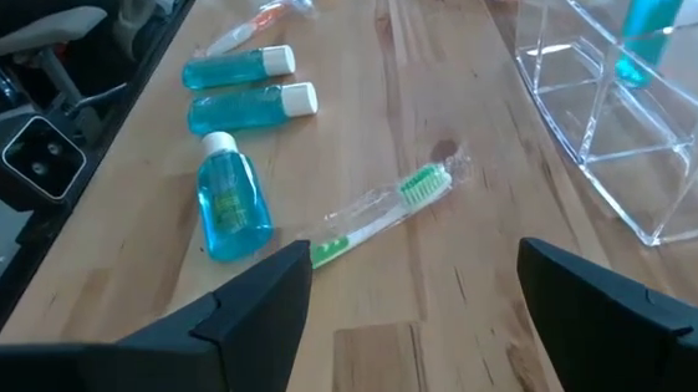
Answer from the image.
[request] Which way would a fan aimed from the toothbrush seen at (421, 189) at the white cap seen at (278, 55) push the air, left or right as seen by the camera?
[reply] Left
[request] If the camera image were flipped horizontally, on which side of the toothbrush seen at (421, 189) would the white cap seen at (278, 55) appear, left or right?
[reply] Right
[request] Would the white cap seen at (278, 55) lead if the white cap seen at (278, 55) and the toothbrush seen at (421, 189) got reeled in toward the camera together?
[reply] No
